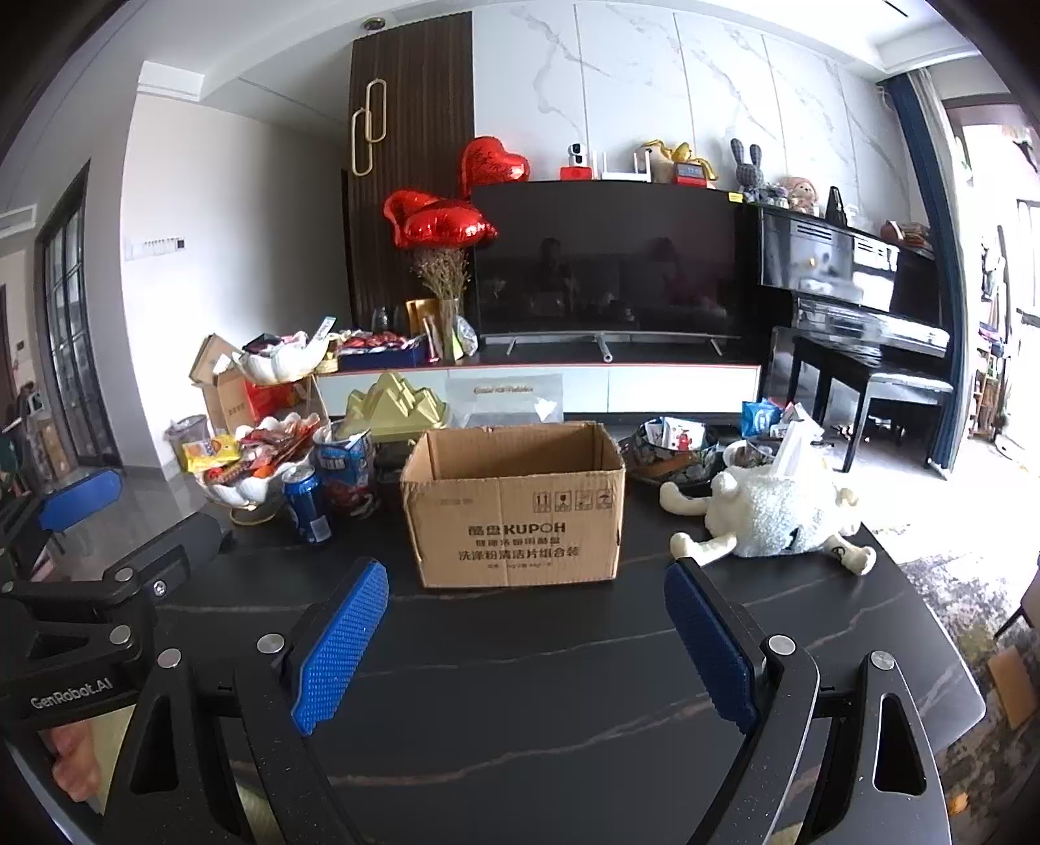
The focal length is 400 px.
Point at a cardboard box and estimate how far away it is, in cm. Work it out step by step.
Location: (514, 504)
Edges: (404, 512), (623, 500)
Apparent size = √((623 − 404)² + (512 − 500)²) = 219 px
Physical size ≈ 22.7 cm
Distance = focal length × physical size / apparent size = 400 × 22.7 / 219 = 41.5 cm
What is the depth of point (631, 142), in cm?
139.8
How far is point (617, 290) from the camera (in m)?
1.634
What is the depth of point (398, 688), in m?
0.325
